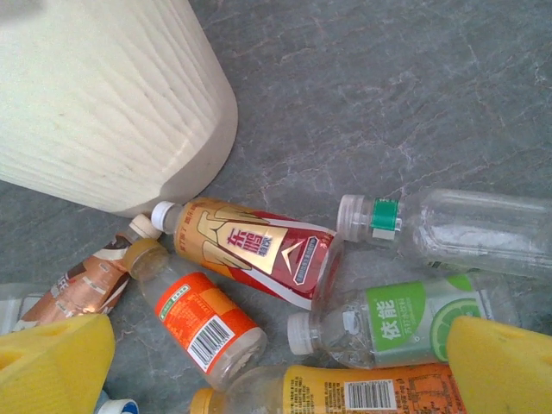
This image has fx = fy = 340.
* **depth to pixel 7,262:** 42 cm
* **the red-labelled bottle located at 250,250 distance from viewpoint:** 27 cm
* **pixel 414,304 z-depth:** 24 cm
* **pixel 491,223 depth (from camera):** 24 cm
